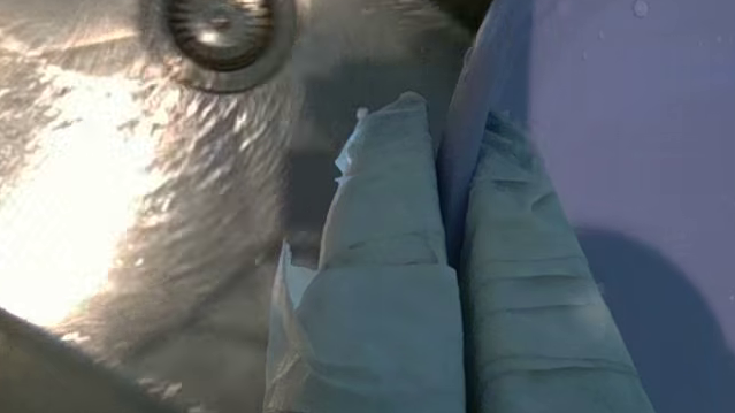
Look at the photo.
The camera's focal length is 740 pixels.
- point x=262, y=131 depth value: 58.1 centimetres
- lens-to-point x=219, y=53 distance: 57.1 centimetres
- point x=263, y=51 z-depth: 57.9 centimetres
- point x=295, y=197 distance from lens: 58.7 centimetres
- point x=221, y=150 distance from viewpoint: 57.3 centimetres
